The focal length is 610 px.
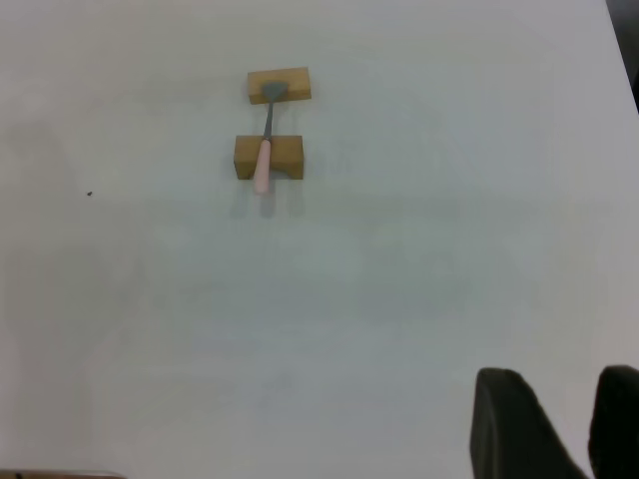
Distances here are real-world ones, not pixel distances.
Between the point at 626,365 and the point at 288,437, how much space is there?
0.268 meters

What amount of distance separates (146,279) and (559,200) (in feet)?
1.224

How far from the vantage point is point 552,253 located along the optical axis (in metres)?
0.528

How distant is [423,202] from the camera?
0.553m

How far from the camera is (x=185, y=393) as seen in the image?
0.468m

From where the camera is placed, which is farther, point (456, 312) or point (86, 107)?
point (86, 107)

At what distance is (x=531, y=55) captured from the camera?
0.641 meters

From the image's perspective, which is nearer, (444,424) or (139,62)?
(444,424)

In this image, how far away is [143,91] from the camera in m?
0.615

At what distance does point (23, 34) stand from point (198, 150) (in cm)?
25.1

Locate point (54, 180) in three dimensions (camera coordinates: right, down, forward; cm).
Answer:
(-23.9, -6.0, 56.3)

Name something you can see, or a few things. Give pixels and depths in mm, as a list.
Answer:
- spoon (264, 150): 543 mm

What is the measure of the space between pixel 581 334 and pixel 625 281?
0.218ft

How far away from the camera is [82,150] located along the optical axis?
0.579 metres

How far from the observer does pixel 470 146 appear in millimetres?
584

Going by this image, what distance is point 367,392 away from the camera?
469 mm

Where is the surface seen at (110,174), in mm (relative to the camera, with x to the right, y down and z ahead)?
(-189, -66, 566)

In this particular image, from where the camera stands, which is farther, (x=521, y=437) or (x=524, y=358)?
(x=524, y=358)
